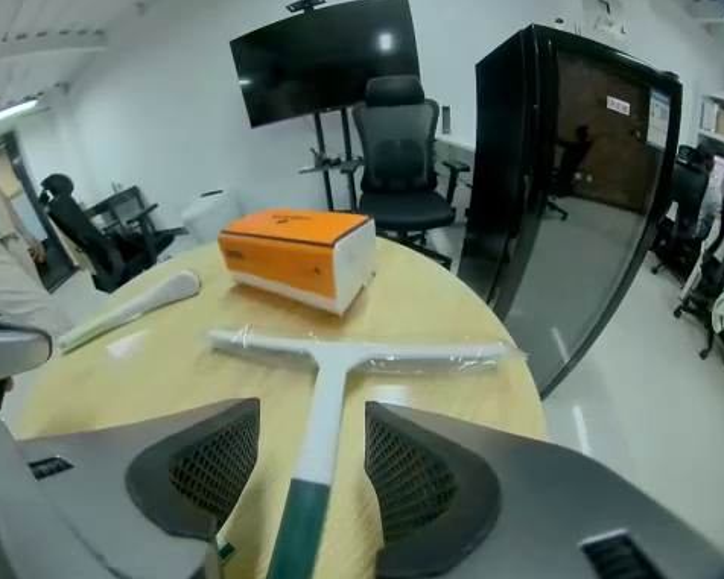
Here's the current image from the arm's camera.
**The spot at x=225, y=193 and the spot at x=266, y=284: which is further from the camera? Answer in JSON.**
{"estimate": "spot at x=225, y=193"}

**What's the length of the vector from the spot at x=169, y=291 to the spot at x=225, y=193? Answer in feet. Answer in JSON.**
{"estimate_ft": 11.8}

**How far into the scene is the spot at x=324, y=119, counting from the camera? Answer in feet. Answer in JSON.**
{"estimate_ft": 8.0}

**Seen from the camera, which is farther off, the spot at x=279, y=91 or the spot at x=119, y=172? Answer in JSON.**
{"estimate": "spot at x=119, y=172"}

**Depth reading at the spot at x=289, y=149? Answer in feet. Answer in JSON.**
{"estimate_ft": 9.3}

